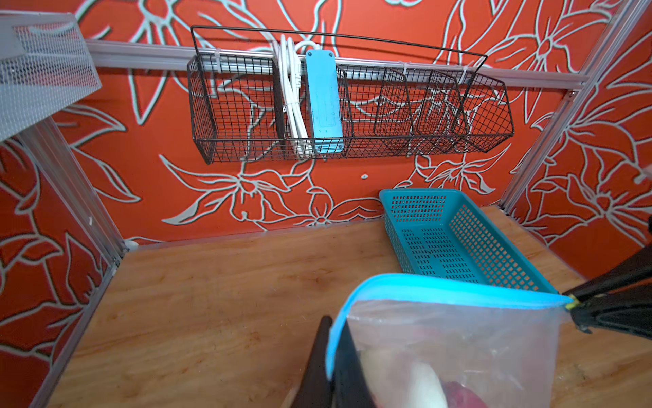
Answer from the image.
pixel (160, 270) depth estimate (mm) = 511
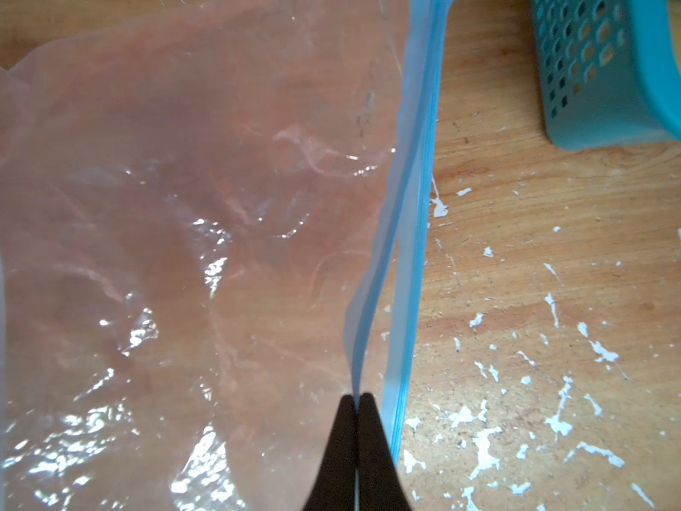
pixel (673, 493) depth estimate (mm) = 185
